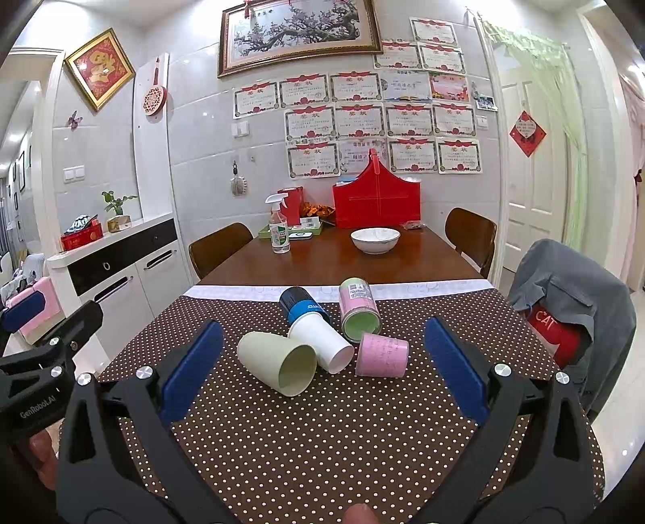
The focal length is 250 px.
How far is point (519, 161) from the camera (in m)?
1.654
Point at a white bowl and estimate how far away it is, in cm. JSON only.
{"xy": [375, 241], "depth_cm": 77.7}
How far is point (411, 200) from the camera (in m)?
1.114
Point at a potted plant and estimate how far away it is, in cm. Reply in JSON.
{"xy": [121, 221], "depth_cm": 103.1}
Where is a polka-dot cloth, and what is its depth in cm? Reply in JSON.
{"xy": [379, 443], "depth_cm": 22.1}
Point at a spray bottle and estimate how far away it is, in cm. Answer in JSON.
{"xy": [278, 226], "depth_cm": 89.6}
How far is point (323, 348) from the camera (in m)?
0.338
